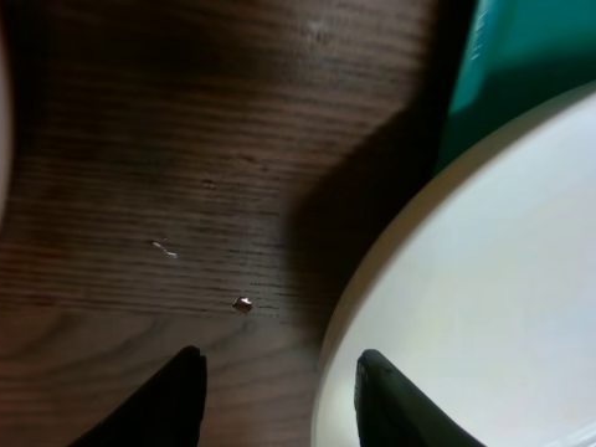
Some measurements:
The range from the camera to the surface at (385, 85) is 10.9 cm.
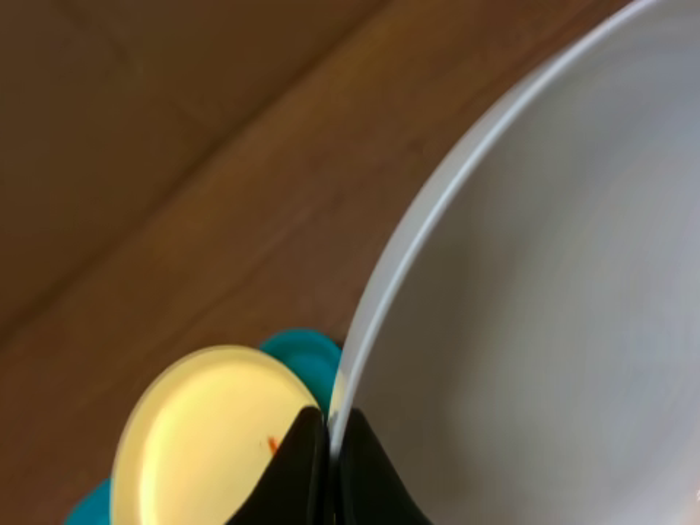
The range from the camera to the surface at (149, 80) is 42.1 cm.
